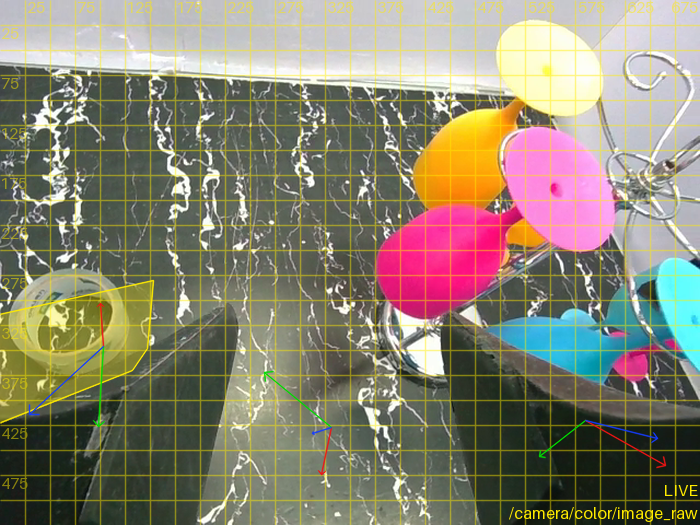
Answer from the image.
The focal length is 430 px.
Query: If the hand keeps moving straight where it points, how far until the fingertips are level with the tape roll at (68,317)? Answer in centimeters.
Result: About 15.8 centimeters.
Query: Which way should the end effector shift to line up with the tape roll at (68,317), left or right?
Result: Left, no doubt.
